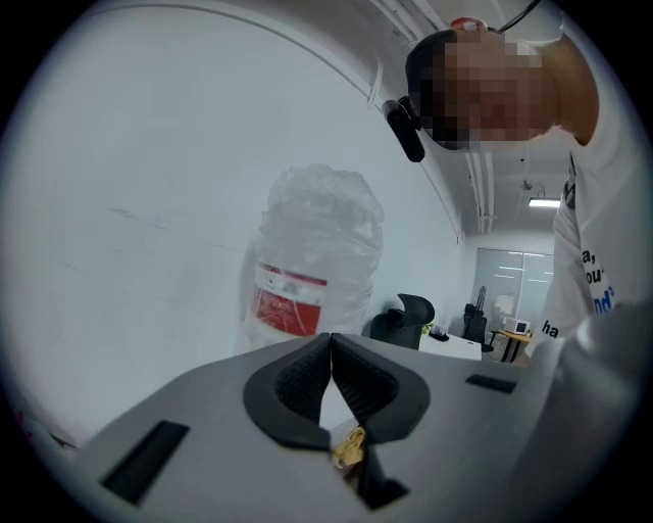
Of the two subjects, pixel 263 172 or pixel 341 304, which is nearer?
pixel 341 304

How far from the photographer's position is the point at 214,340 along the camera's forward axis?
0.278 m

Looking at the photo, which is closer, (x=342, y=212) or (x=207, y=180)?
(x=342, y=212)

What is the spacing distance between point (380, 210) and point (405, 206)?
63.1cm

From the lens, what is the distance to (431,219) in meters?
1.047

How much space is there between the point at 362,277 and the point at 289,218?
157 mm

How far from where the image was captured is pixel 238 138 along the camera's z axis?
30.9cm

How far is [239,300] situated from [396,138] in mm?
1125

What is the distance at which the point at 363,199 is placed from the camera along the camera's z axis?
0.847 feet

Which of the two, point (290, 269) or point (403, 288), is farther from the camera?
point (403, 288)

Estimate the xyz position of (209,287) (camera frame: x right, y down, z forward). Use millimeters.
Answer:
(-250, 61, 277)

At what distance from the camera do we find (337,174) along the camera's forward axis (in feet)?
0.845

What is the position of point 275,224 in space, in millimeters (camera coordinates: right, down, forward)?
(-82, -55, 235)

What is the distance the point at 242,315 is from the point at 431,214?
52.55 inches

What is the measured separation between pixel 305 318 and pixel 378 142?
0.855 m

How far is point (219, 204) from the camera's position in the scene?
0.296 metres

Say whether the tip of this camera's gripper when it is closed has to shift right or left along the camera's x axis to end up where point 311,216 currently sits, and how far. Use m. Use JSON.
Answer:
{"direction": "left", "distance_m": 0.031}

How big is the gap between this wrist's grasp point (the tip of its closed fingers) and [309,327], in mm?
135

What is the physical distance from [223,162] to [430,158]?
1.623m

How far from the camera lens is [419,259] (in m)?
0.947

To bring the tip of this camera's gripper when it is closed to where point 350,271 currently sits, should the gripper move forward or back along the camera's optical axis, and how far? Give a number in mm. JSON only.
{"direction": "forward", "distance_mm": 137}

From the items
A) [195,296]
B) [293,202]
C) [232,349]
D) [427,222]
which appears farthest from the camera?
[427,222]

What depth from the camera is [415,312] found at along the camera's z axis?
1.883ft

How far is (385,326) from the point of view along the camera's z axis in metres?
0.552

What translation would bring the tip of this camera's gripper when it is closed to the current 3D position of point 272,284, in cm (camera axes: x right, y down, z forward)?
(-9.4, -1.3, 12.4)

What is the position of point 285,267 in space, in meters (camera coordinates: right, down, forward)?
(-0.064, 0.012, 0.228)

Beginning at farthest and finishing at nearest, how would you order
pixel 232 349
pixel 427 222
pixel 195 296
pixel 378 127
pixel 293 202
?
pixel 427 222 → pixel 378 127 → pixel 232 349 → pixel 195 296 → pixel 293 202
